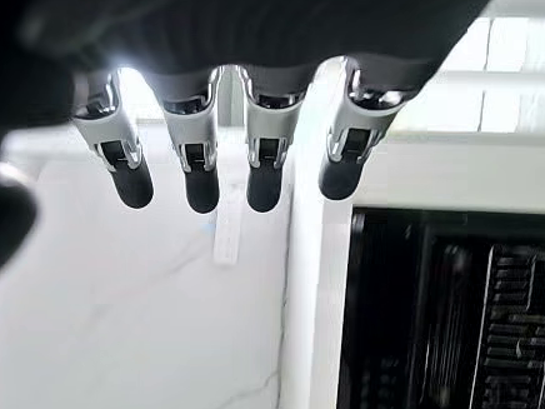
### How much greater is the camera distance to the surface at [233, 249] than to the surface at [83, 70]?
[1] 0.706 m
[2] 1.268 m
1

